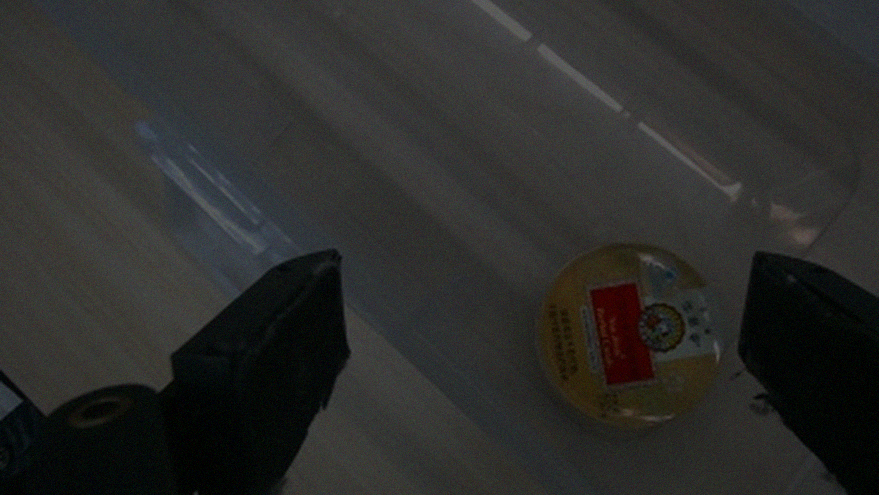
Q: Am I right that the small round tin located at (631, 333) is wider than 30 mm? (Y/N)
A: Y.
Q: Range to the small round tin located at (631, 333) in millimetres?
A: It's roughly 193 mm from the lens.
